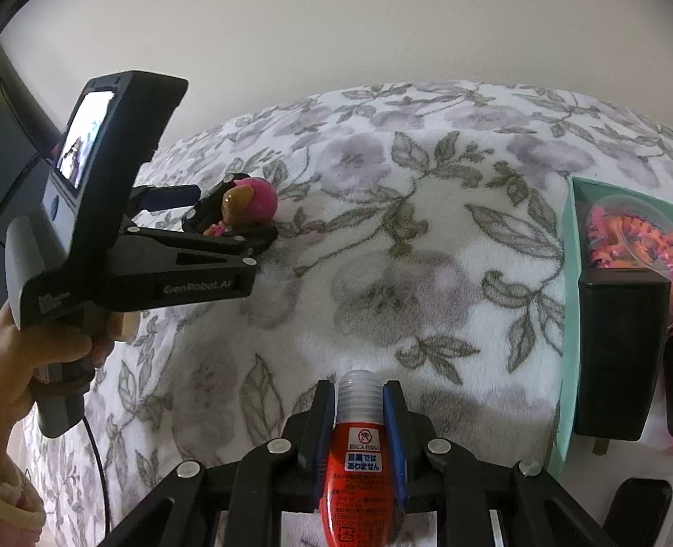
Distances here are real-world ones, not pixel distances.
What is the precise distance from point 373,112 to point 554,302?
257 millimetres

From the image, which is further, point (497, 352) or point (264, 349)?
point (264, 349)

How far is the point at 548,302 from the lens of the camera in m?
0.12

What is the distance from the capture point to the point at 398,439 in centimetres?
7.6

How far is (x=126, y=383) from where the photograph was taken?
188 mm

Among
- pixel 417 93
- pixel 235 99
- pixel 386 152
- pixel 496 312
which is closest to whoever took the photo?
pixel 496 312

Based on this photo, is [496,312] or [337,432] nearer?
[337,432]

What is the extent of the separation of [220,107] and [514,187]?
1.830ft

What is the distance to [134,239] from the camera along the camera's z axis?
117 millimetres

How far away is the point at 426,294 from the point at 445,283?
0.01 meters

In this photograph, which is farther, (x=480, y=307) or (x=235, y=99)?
(x=235, y=99)

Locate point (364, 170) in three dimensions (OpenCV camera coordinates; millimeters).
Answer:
(21, -79, 220)

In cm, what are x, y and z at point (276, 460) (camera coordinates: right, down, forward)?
(-1.7, 4.9, 6.8)

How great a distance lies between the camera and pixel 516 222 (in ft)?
0.48

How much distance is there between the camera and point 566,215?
119mm

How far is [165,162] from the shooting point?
0.52m

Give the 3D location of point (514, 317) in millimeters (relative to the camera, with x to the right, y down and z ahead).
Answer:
(81, 18, 119)

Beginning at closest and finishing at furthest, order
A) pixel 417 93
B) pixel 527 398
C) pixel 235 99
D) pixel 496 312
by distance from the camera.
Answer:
pixel 527 398 → pixel 496 312 → pixel 417 93 → pixel 235 99

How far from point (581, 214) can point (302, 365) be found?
0.15 m

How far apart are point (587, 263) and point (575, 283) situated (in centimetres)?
1.1

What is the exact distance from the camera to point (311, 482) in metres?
0.06

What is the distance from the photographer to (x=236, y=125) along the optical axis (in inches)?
17.42

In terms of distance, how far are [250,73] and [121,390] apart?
493mm
